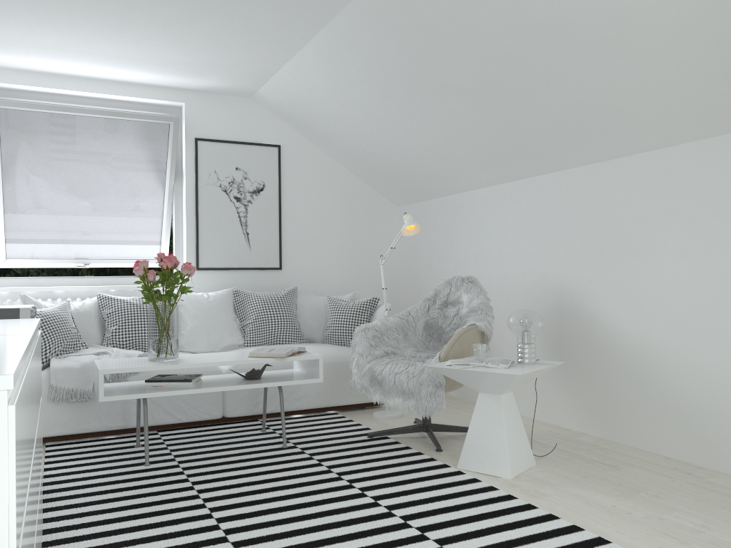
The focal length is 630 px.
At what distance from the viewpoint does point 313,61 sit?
4.27 meters

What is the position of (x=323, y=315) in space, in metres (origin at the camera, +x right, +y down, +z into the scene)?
(-0.33, 0.33, 5.01)

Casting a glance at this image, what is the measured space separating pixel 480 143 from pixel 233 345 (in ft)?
7.43

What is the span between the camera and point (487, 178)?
15.0 feet

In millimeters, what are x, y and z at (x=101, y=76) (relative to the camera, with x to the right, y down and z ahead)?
(-1972, -1476, 4733)

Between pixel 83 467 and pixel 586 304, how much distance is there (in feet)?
9.70

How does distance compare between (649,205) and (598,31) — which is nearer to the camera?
(598,31)

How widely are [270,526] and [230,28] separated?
288cm

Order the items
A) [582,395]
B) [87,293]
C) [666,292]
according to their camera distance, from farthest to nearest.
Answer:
[87,293] → [582,395] → [666,292]

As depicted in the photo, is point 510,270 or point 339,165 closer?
point 510,270

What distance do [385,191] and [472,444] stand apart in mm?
3081

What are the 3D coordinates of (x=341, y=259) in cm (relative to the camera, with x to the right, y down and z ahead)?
(-21, -13, 568)

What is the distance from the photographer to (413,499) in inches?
107

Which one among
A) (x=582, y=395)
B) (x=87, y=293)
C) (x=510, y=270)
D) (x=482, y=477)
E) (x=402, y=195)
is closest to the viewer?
(x=482, y=477)

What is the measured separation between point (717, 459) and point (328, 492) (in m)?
1.89

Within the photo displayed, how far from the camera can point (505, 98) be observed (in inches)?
142

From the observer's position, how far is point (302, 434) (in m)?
3.89

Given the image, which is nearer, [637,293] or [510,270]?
[637,293]

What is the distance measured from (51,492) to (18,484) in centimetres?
217

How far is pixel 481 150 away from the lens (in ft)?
14.0

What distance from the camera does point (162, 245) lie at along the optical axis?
543 centimetres

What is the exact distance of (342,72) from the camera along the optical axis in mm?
4229

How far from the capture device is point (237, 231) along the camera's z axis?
5261mm
